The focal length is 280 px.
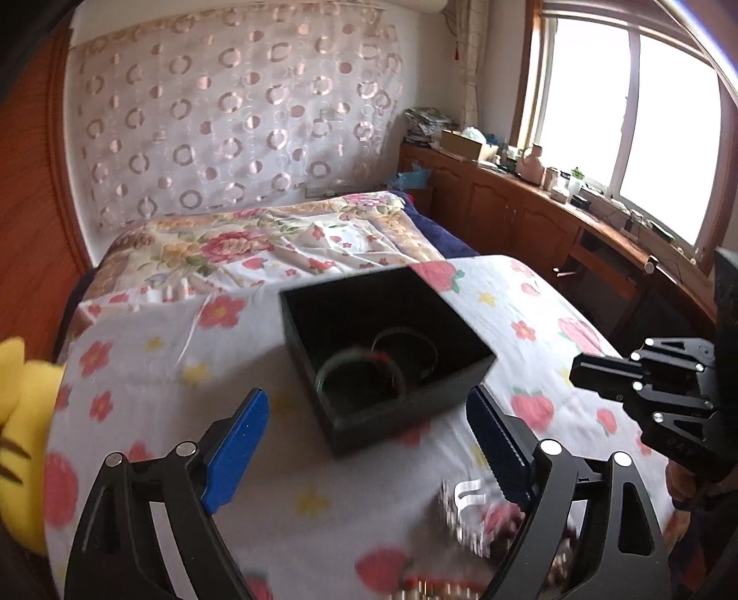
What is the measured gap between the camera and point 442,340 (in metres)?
0.239

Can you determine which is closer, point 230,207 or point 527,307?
point 527,307

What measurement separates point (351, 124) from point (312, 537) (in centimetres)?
212.4

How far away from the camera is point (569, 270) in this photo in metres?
1.093

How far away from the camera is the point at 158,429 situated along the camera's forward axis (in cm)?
16.7

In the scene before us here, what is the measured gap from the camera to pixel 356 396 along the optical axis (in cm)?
22.1

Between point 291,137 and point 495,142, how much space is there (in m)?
1.379

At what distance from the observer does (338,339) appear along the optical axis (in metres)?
0.261

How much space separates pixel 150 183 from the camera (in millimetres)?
1292

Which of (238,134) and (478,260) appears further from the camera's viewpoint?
(238,134)

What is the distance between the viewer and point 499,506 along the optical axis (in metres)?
0.153

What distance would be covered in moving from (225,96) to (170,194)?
28.76 inches

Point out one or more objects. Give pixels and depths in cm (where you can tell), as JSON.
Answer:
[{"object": "bed", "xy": [138, 369], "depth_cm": 20.5}, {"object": "black box", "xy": [383, 351]}]

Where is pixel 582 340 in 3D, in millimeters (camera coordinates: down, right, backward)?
(36, 284, -297)

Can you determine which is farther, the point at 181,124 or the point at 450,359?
the point at 181,124

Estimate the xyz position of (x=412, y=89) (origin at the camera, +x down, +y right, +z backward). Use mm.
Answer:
(-1706, 335, -1639)

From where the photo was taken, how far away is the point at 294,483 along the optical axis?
0.528 ft

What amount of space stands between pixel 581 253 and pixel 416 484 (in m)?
1.306
